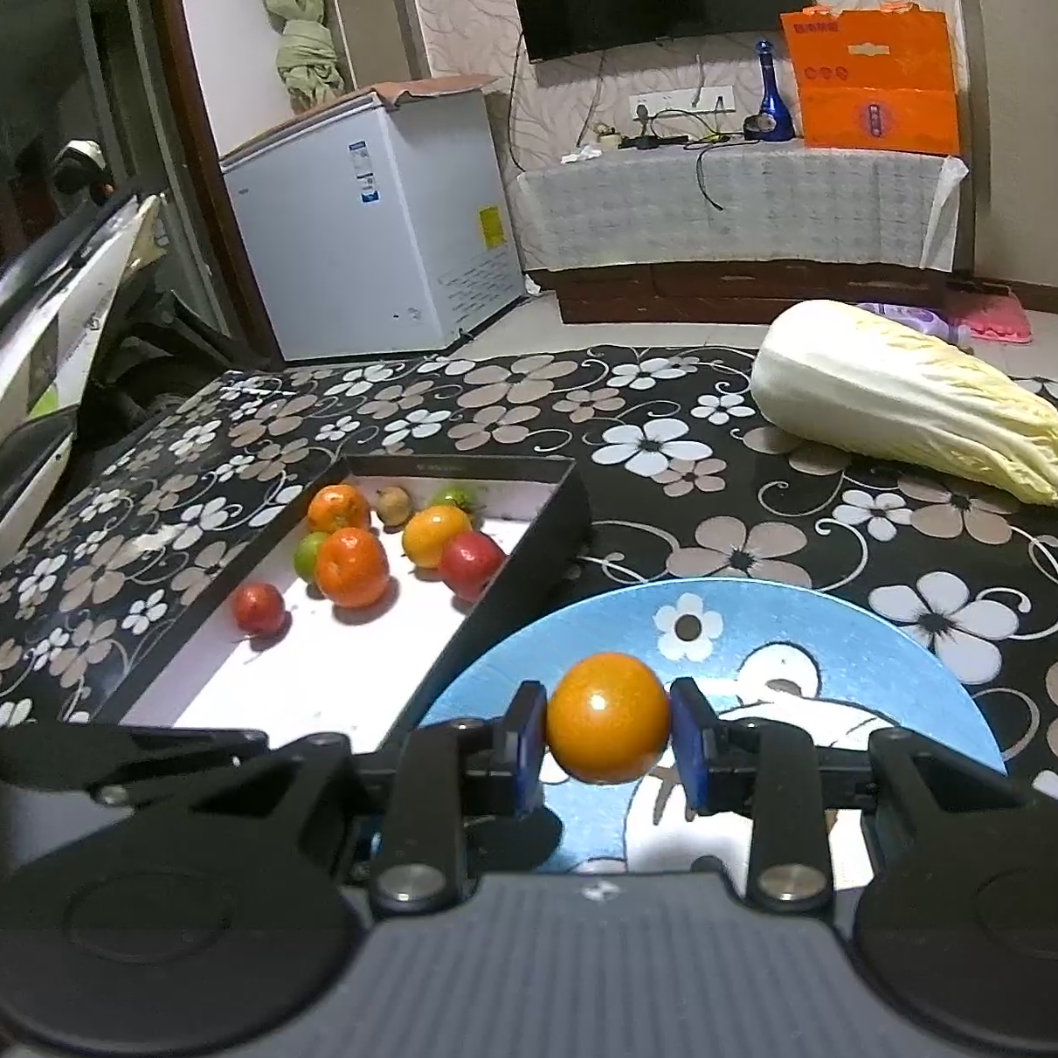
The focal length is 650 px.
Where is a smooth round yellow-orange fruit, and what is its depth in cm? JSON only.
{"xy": [610, 711], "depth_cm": 12.8}
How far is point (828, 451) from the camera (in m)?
0.38
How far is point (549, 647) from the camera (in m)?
0.26
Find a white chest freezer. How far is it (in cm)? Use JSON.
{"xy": [372, 215], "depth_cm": 168.0}
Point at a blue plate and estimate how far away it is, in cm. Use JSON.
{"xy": [809, 660], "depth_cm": 24.2}
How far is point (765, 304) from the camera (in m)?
1.67
